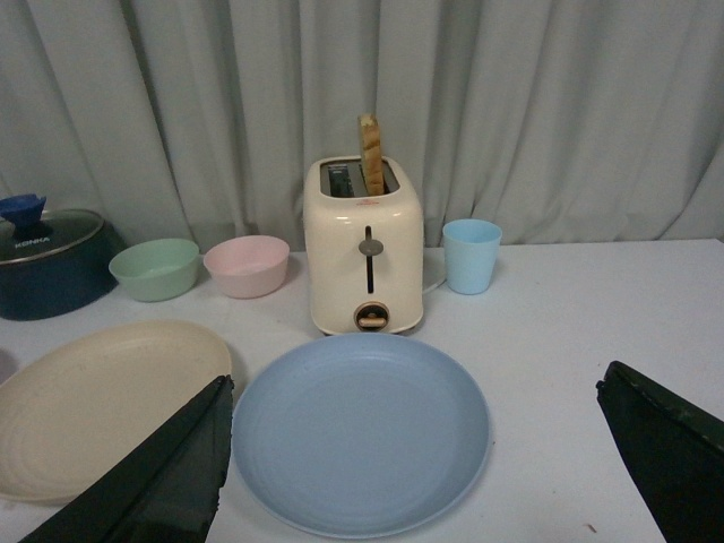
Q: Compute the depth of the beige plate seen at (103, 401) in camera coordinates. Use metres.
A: 0.456 metres
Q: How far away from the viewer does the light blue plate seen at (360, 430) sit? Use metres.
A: 0.414 metres
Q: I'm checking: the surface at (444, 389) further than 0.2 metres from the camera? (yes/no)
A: yes
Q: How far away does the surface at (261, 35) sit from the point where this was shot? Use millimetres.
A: 543 millimetres
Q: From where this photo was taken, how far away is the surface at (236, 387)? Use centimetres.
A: 47.6 centimetres
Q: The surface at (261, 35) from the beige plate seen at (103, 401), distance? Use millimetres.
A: 452 millimetres
